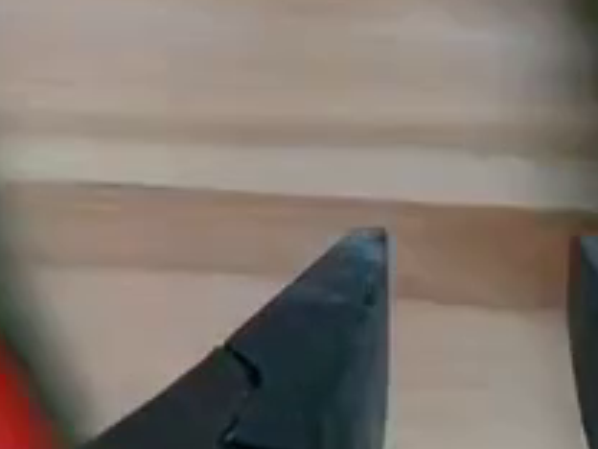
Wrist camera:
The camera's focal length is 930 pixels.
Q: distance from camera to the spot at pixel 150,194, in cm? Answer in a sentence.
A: The depth of the spot at pixel 150,194 is 14.4 cm.
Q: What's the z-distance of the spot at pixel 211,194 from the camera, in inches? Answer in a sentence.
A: The spot at pixel 211,194 lies at roughly 5.7 in from the camera.
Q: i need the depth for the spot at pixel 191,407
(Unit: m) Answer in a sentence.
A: Measured from the camera, the spot at pixel 191,407 is 0.068 m away.
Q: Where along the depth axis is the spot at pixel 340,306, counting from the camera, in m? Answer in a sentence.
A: The spot at pixel 340,306 lies at roughly 0.084 m from the camera.
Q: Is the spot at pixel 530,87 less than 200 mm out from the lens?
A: yes
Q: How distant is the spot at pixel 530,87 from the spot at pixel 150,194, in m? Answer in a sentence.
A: The spot at pixel 530,87 lies at a distance from the spot at pixel 150,194 of about 0.062 m.
